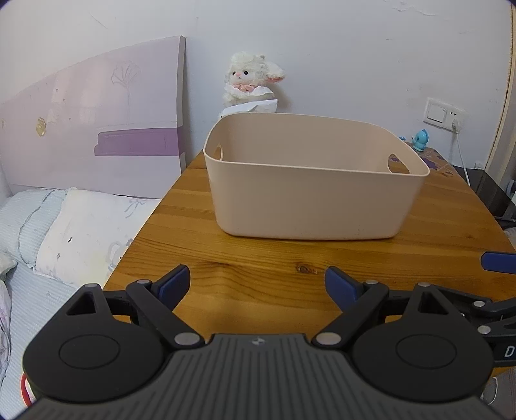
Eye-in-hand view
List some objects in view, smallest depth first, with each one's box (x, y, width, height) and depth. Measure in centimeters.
beige plastic basket: [203, 113, 226, 127]; 24.3 cm
white plush sheep: [223, 52, 61, 55]; 55.2 cm
white charging cable: [452, 119, 19, 68]; 58.8 cm
white wall socket: [423, 98, 44, 33]; 59.7 cm
small blue figurine: [412, 129, 17, 23]; 60.8 cm
white headboard: [0, 37, 185, 161]; 68.0 cm
white pillow: [35, 188, 125, 98]; 69.4 cm

